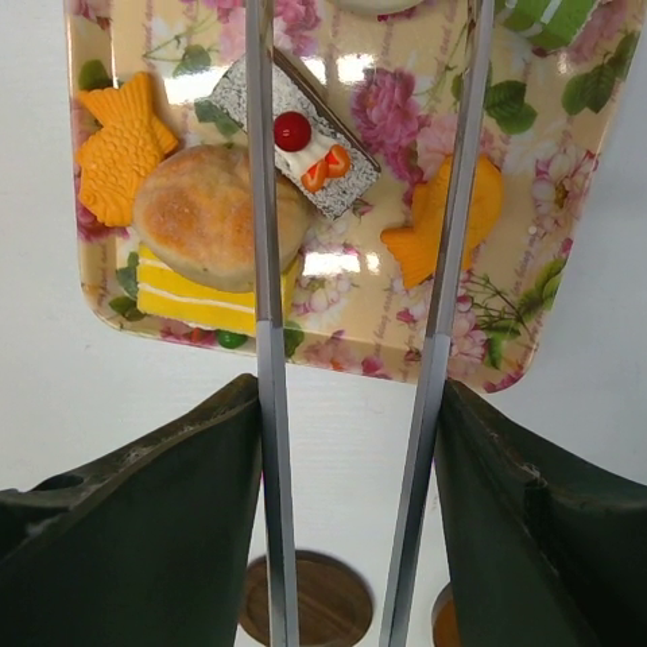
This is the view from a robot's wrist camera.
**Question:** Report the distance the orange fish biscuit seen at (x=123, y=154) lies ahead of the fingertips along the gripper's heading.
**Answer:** 4.2in

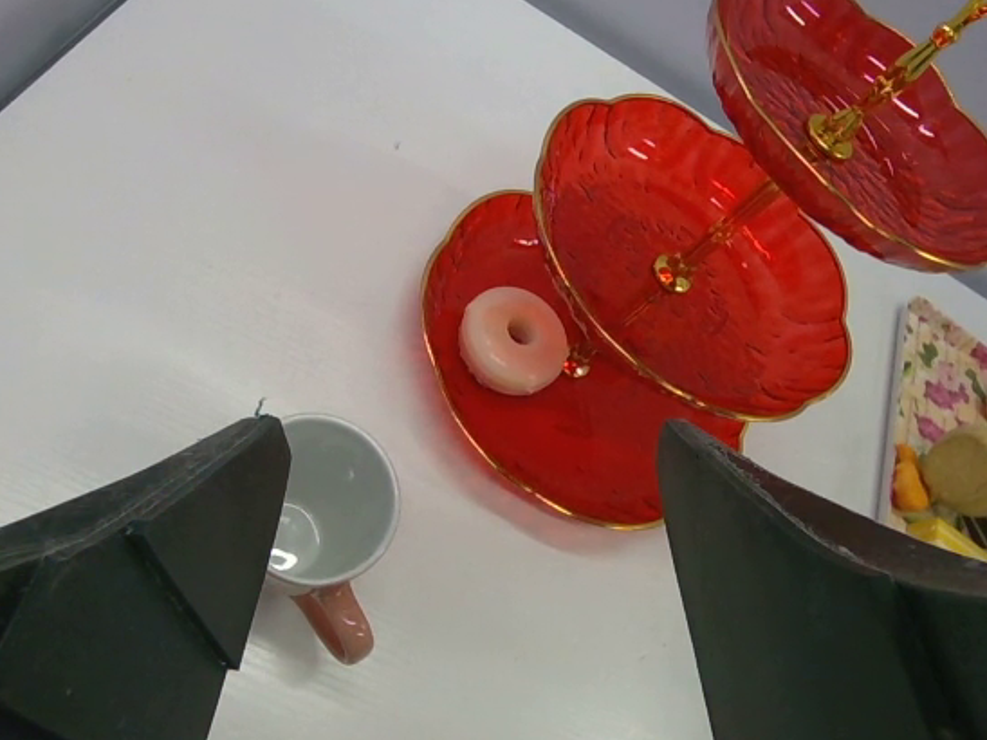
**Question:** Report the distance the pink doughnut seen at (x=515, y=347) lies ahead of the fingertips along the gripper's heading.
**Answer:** 7.3in

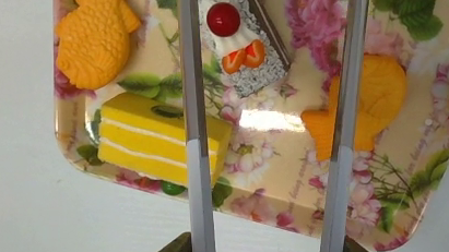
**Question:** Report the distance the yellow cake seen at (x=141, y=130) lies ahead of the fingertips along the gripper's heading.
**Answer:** 3.2in

